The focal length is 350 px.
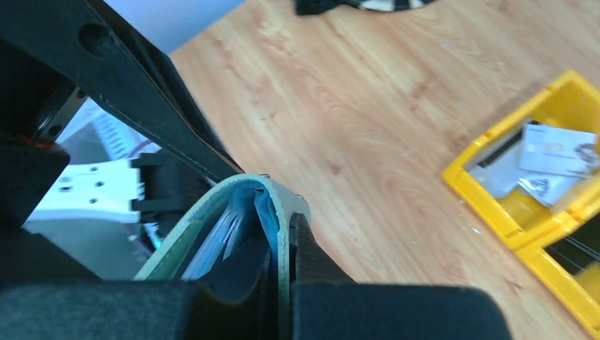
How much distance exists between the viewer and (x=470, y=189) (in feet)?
1.370

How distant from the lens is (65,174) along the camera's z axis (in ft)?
1.166

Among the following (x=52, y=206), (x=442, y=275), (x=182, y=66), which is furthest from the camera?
(x=182, y=66)

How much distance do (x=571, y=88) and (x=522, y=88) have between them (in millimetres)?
83

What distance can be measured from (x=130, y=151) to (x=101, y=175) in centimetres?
21.9

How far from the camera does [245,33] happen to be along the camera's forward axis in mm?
596

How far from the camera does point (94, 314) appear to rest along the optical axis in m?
0.032

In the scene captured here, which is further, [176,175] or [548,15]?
[548,15]

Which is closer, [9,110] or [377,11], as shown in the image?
[9,110]

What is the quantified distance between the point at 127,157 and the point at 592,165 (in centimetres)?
64.7

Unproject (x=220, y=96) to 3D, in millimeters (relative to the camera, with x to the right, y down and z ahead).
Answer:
(-129, -119, 571)

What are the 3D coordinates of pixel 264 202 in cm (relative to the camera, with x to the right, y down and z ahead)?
(-1.1, 1.0, 11.1)

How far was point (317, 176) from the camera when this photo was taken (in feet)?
1.643

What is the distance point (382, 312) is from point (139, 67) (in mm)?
101

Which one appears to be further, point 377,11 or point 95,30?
point 377,11

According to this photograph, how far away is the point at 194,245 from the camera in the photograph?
0.112 meters

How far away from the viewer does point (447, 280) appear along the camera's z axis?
43.0 cm

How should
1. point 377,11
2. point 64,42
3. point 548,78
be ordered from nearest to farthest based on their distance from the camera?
point 64,42 < point 548,78 < point 377,11

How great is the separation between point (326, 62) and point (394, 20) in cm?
12.5

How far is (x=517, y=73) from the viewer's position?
488 mm

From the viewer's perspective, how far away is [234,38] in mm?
598

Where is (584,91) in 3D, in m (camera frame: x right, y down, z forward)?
(0.320, -0.088, 0.392)

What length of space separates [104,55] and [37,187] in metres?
0.086
